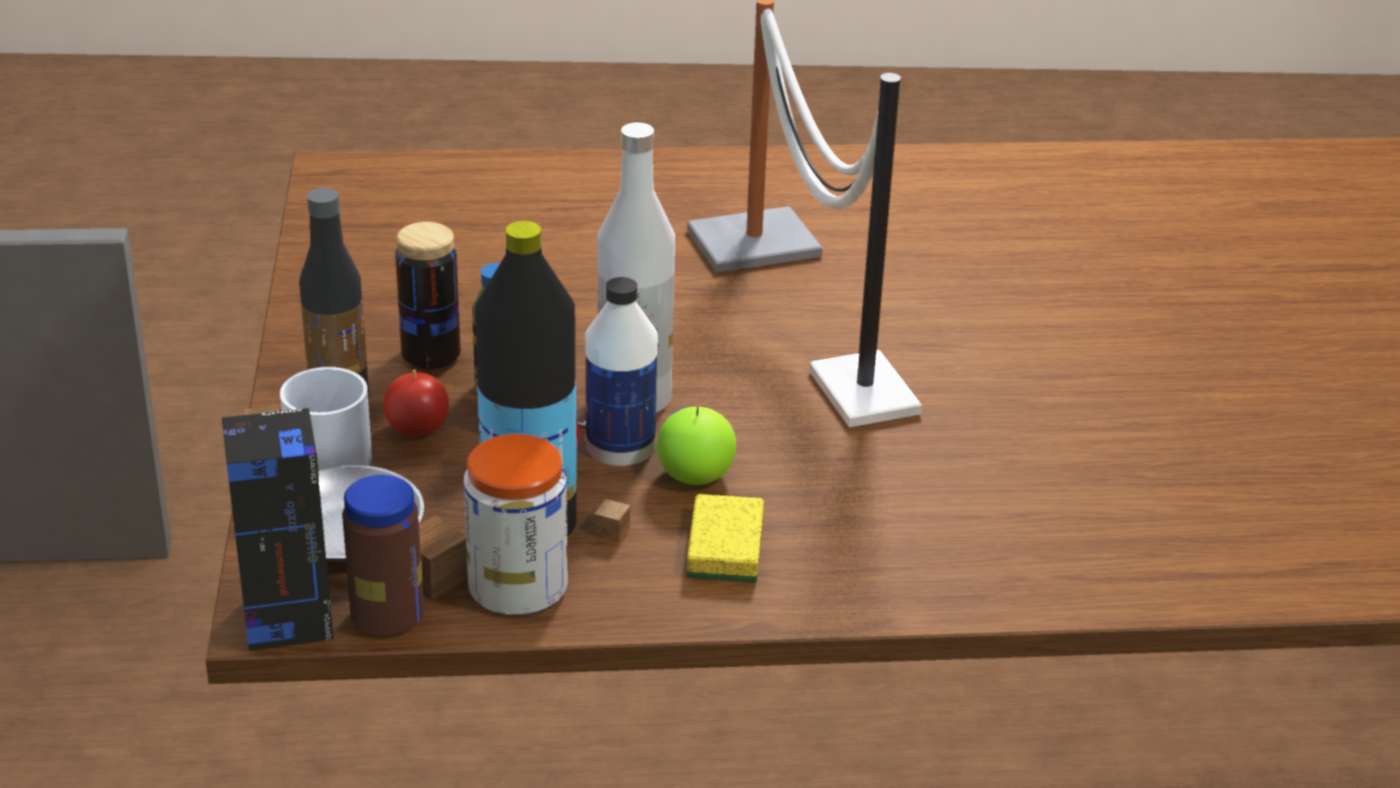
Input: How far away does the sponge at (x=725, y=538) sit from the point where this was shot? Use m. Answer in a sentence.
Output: The sponge at (x=725, y=538) has a depth from the camera of 1.92 m.
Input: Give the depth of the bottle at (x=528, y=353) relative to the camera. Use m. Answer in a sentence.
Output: The z-distance from the camera to the bottle at (x=528, y=353) is 1.82 m.
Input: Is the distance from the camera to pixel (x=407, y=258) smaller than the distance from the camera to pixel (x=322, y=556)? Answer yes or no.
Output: No.
